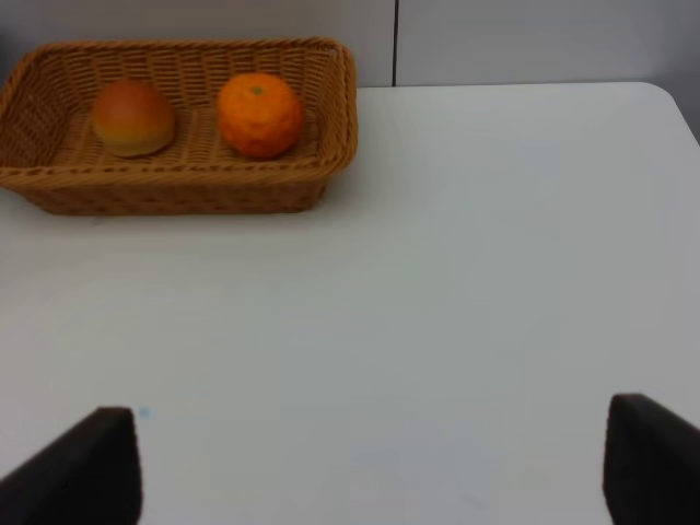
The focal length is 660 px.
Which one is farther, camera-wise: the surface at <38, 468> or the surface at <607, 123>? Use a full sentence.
Ranking the surface at <38, 468> and the surface at <607, 123> by depth, the farther comes out as the surface at <607, 123>.

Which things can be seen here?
There is a woven basket, a bread roll, an orange fruit, a white table and two dark gripper fingers.

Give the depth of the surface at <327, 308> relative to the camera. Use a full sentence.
The surface at <327, 308> is at a depth of 47.5 cm.

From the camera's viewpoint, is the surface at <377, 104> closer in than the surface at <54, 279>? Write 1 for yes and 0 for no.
0

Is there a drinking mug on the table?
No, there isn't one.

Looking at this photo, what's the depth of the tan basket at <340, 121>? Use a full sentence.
In camera coordinates, the tan basket at <340, 121> has a depth of 52.4 cm.

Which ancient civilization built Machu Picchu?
The Inca

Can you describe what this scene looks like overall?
A brown woven basket sits near the back left of a plain white table, holding a round bread roll and an orange fruit. The rest of the tabletop is clear. Two dark, blurry gripper fingers show at the bottom corners of the view.

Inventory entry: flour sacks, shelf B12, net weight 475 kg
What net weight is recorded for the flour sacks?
The recorded net weight is 475 kg.

